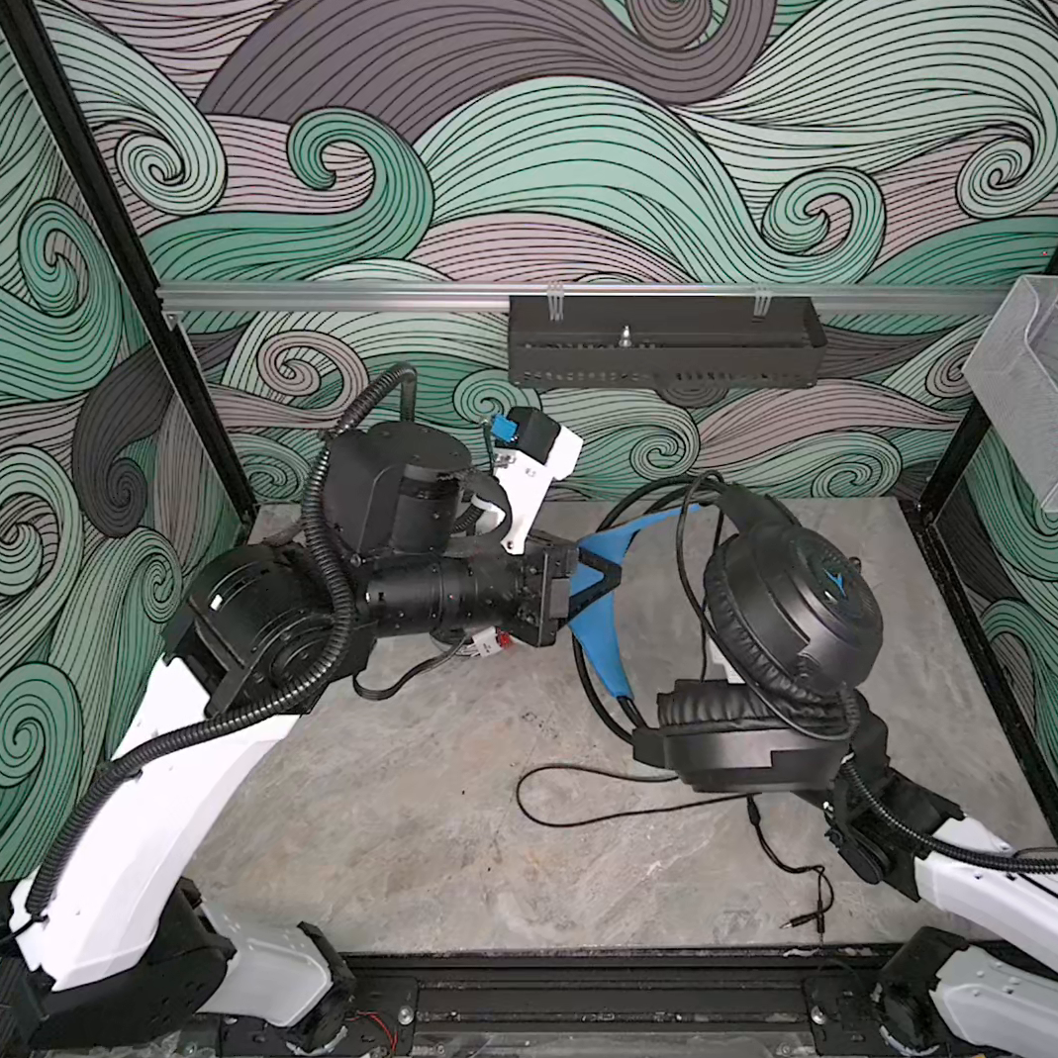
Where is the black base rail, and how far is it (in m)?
(649, 992), 0.779 m
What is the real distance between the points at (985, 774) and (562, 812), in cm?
55.1
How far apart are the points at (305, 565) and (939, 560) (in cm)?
115.4
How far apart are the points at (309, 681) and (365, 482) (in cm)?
9.9
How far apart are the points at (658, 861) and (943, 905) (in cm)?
36.1
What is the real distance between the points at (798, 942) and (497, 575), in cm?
63.1
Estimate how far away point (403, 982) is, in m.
0.771
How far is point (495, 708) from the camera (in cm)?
99.8
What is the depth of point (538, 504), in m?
0.461
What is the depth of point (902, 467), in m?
1.247
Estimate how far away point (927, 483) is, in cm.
126.4
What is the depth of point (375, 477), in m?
0.351
